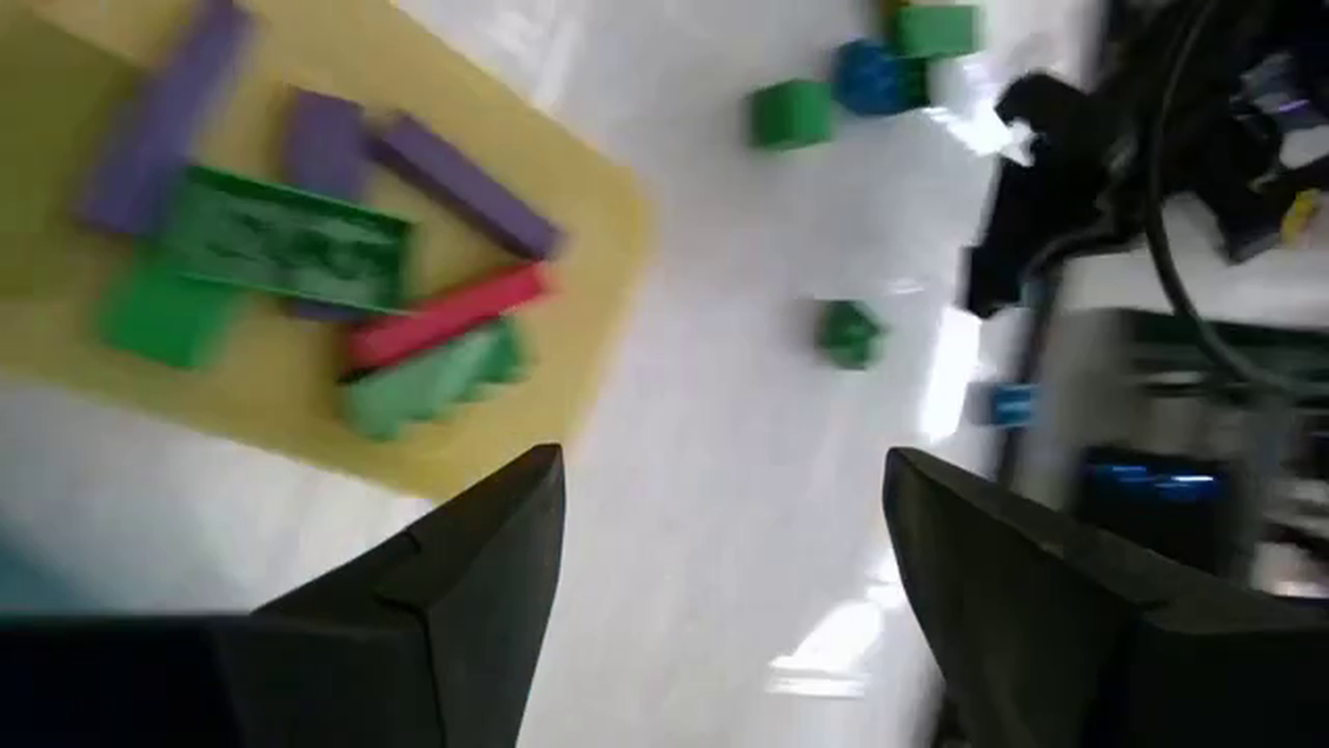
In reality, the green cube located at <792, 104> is 44 millimetres wide.
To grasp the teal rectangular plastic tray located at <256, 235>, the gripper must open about 32 millimetres.
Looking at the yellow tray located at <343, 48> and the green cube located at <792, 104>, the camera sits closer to the yellow tray.
